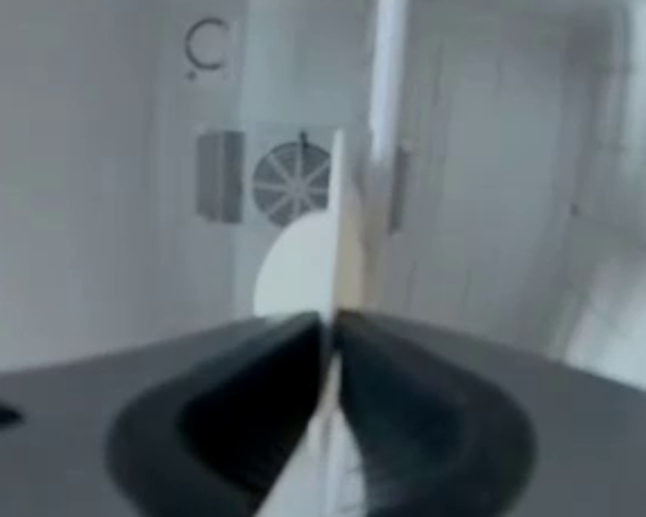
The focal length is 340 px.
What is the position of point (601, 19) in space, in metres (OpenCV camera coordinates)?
(0.229, -0.172, 0.179)

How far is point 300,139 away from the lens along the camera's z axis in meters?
0.274

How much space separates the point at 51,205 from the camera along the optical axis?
0.173 metres

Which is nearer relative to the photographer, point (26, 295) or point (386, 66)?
point (386, 66)

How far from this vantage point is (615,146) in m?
0.203

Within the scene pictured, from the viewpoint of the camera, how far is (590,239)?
0.243 m

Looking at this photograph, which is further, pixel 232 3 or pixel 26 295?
pixel 232 3

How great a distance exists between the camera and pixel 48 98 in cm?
14.7

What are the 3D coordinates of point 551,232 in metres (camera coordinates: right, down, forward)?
(0.217, -0.014, 0.293)

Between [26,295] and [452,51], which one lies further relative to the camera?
[452,51]

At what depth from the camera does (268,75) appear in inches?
9.98

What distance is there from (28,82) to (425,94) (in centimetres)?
27.9

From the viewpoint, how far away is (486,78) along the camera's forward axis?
24.5cm

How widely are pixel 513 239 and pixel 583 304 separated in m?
0.088

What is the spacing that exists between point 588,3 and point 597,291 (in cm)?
22.1

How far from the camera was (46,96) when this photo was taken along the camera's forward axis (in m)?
0.145

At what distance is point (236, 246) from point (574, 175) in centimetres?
31.5
